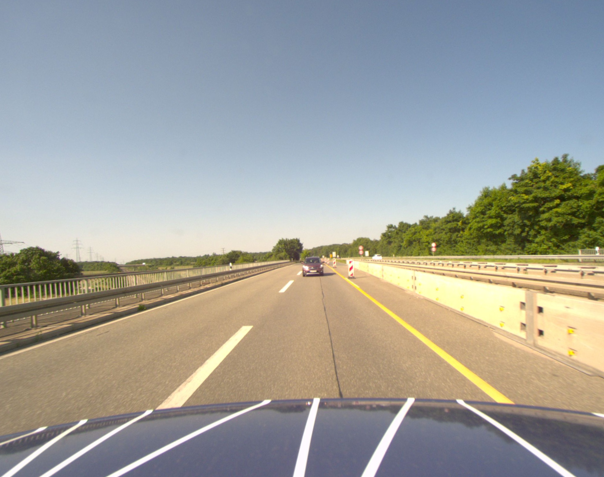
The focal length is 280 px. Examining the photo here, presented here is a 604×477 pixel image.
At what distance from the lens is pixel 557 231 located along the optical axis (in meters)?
26.2

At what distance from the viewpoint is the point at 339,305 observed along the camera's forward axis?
907 centimetres

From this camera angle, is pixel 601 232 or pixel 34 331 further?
pixel 601 232

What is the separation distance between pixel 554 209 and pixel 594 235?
20.3 ft

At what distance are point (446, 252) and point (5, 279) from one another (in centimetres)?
11214

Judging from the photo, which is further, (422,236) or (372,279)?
(422,236)

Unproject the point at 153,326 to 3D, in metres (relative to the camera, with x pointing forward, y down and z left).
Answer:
(7.20, 2.28, 3.78)

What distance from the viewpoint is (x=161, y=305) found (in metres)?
10.2

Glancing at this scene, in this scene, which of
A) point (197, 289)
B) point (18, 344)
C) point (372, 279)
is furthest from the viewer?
point (372, 279)

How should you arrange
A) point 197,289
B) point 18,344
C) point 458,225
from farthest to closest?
point 458,225 → point 197,289 → point 18,344

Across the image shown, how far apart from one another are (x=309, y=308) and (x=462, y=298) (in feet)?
14.4

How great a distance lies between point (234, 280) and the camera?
20180 millimetres

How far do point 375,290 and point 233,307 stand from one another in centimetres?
645

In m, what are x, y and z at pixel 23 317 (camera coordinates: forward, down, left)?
(6.12, 1.70, 5.87)

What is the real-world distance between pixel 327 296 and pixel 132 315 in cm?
666

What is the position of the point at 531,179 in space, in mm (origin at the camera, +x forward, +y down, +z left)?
(28166, -6005, -23862)

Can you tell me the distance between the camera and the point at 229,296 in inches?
496

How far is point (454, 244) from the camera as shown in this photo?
4465 cm

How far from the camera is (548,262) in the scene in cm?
2348

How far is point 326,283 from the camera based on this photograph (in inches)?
627

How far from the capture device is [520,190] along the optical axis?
2777 cm

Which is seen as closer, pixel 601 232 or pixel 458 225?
pixel 601 232

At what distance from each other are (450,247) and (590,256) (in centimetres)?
2798
